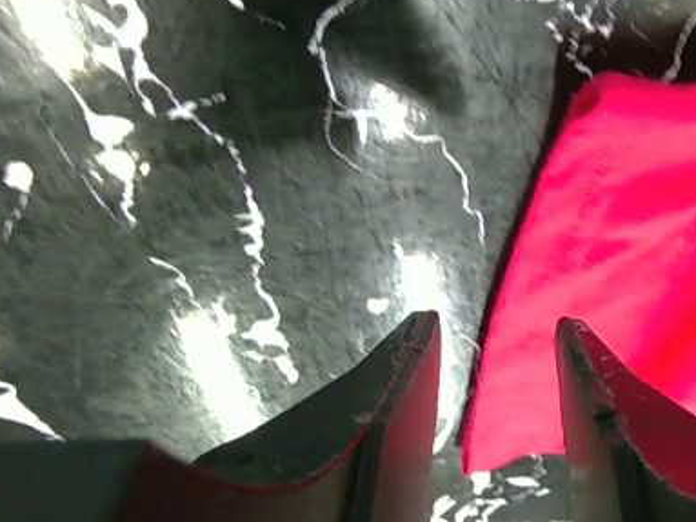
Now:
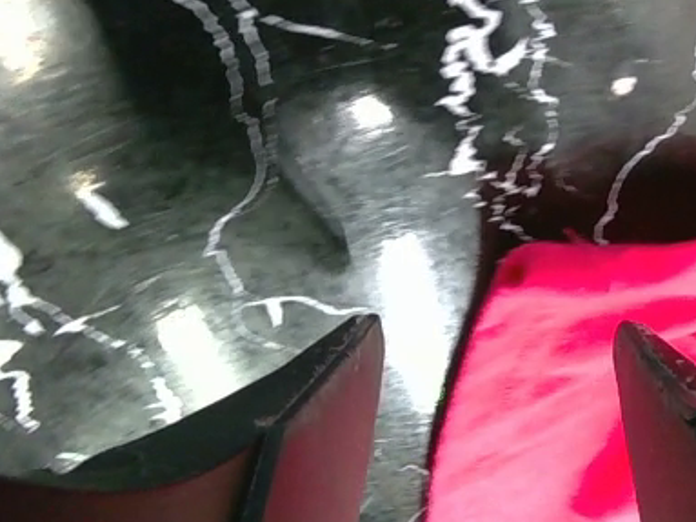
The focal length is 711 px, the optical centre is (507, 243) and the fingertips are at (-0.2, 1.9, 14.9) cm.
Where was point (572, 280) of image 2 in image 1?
[641, 116]
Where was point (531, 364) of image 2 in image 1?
[590, 223]
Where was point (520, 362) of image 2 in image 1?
[580, 220]
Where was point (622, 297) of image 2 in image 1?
[685, 144]
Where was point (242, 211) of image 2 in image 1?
[347, 9]
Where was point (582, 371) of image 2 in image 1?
[636, 236]
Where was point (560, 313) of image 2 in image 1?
[621, 168]
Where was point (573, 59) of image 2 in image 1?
out of view
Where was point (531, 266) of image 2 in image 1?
[602, 103]
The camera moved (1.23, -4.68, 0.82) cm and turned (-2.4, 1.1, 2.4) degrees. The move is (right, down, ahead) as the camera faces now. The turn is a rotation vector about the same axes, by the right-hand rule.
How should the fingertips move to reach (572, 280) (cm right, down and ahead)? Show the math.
In image 1: (641, 116)
Lens distortion: small
With the camera's turn undone = (641, 116) rotated by (2.4, -1.1, -2.4) degrees = (622, 80)
Parallax in y = 80 - 280 = -200 px
Pixels from centre = 80 - 243 = -163 px
Depth = (focal length * move down - pixels from centre * move ahead) / parallax = (711 * (-4.68) - (-163) * 0.82) / (-200) = (-3327.48 - (-133.66)) / (-200) = -3193.82 / (-200) = 16.0 cm
Right of the camera = (x - centre x) * depth / focal length = (572 - 507) * 16.0 / 711 = 1.5 cm
Down from the camera = (y - centre y) * depth / focal length = (280 - 243) * 16.0 / 711 = 0.8 cm
From the fingertips = (right, down, depth) - fingertips = (1.5, 0.8, 16.0) - (-0.2, 1.9, 14.9) = (1.7, -1.1, 1.1) cm
If I closed now, would that point be between the fingertips? no
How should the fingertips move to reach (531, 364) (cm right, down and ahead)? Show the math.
In image 1: (590, 223)
Lens distortion: small
With the camera's turn undone = (590, 223) rotated by (2.4, -1.1, -2.4) degrees = (575, 190)
Parallax in y = 190 - 364 = -174 px
Pixels from centre = 190 - 243 = -53 px
Depth = (focal length * move down - pixels from centre * move ahead) / parallax = (711 * (-4.68) - (-53) * 0.82) / (-174) = (-3327.48 - (-43.46)) / (-174) = -3284.02 / (-174) = 18.9 cm
Right of the camera = (x - centre x) * depth / focal length = (531 - 507) * 18.9 / 711 = 0.6 cm
Down from the camera = (y - centre y) * depth / focal length = (364 - 243) * 18.9 / 711 = 3.2 cm
From the fingertips = (right, down, depth) - fingertips = (0.6, 3.2, 18.9) - (-0.2, 1.9, 14.9) = (0.8, 1.3, 4.0) cm
If I closed now, would that point be between the fingertips? no
